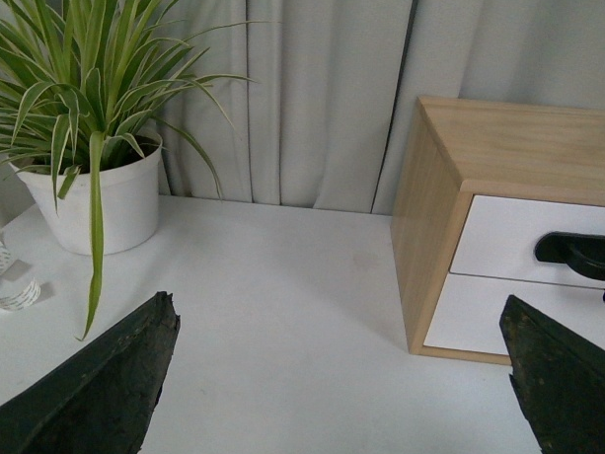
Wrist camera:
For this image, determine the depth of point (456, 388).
About 389mm
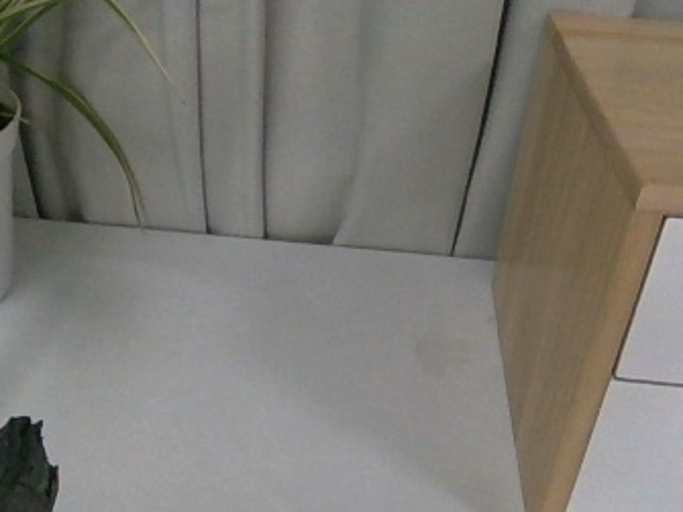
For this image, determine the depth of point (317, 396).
About 519mm
